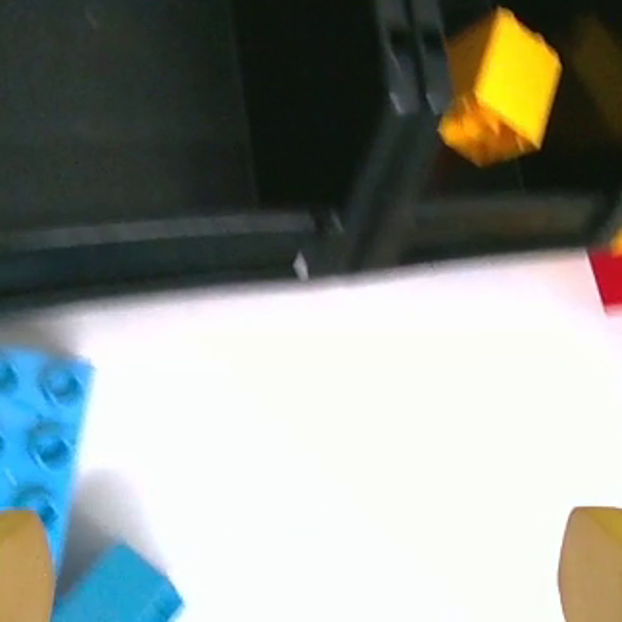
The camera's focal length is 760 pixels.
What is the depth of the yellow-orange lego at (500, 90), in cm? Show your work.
Actual size ≈ 5.5 cm
Edges: (492, 162), (510, 13)
Size in pixels = √((510 - 492)² + (162 - 13)²) = 150 px
Depth = focal length · actual size / size in pixels = 760 · 5.5 / 150 = 27.9 cm
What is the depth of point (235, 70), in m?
0.253
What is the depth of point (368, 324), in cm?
26.9
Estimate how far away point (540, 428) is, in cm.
30.0
